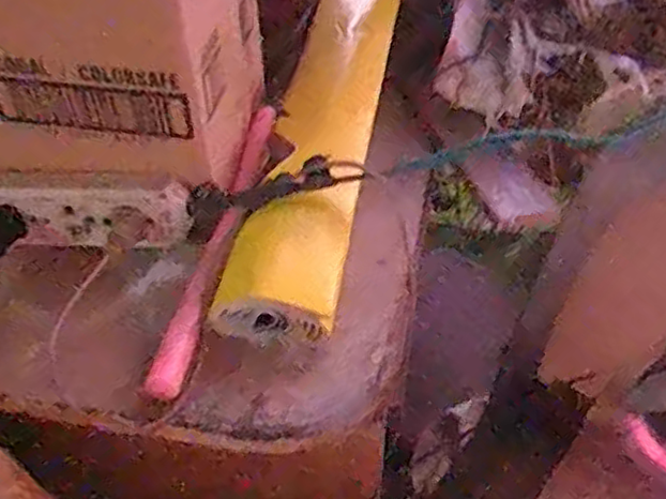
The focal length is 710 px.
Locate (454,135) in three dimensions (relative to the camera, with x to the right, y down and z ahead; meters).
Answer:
(0.103, -0.096, 0.597)

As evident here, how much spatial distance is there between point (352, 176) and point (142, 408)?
201 millimetres

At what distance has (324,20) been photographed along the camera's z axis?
0.668 meters

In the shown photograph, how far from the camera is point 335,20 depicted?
66.7 centimetres

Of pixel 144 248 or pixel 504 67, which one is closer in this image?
pixel 144 248

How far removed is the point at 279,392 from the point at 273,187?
5.64 inches

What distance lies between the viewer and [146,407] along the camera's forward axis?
1.327 ft

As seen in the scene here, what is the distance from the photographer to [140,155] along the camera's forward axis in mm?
477

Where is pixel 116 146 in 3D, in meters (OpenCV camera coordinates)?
(-0.141, -0.067, 0.477)

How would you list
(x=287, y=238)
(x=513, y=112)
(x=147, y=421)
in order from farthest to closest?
(x=513, y=112) → (x=287, y=238) → (x=147, y=421)

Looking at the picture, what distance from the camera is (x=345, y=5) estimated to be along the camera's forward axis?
68.3cm

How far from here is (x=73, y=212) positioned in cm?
48.3

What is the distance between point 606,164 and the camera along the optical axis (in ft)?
2.013

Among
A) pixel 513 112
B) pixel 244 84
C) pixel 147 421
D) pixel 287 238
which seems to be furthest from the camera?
pixel 513 112

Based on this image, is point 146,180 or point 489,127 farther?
point 489,127

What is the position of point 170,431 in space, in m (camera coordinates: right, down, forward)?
(-0.092, 0.104, 0.406)

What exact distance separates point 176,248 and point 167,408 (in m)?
0.126

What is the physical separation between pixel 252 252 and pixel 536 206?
0.793 ft

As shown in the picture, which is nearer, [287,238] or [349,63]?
[287,238]

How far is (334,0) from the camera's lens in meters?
0.688

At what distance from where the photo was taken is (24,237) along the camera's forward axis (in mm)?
502

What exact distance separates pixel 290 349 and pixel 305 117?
21.8 centimetres

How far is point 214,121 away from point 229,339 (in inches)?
5.88
